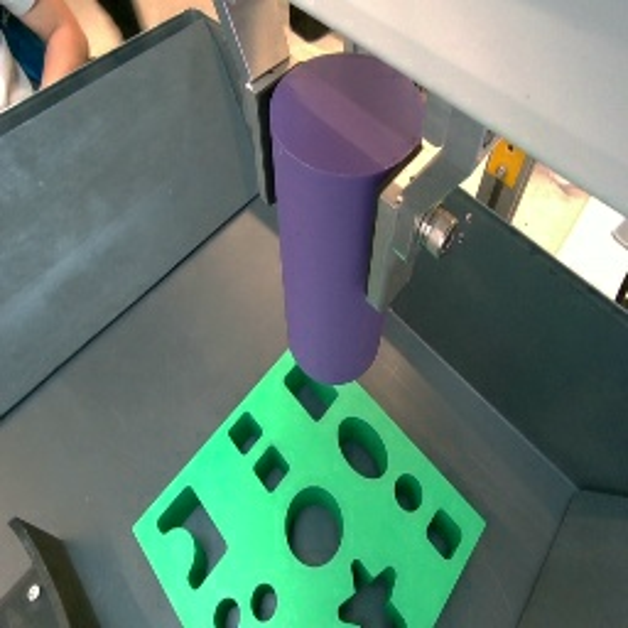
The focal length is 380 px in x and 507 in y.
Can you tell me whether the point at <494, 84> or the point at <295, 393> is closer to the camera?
That's the point at <494, 84>.
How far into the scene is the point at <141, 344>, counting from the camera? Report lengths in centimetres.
Maybe 48.7 centimetres.
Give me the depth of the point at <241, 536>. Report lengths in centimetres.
Estimated at 34.3 centimetres.
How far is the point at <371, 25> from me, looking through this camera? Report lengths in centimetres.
Looks like 8.3 centimetres.
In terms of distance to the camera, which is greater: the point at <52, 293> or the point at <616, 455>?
My answer is the point at <52, 293>.
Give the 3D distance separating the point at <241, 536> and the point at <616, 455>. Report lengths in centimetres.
Looks like 35.3 centimetres.
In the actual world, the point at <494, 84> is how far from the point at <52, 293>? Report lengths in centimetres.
Just about 52.6 centimetres.
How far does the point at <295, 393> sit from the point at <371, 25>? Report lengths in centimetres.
Estimated: 38.7 centimetres.
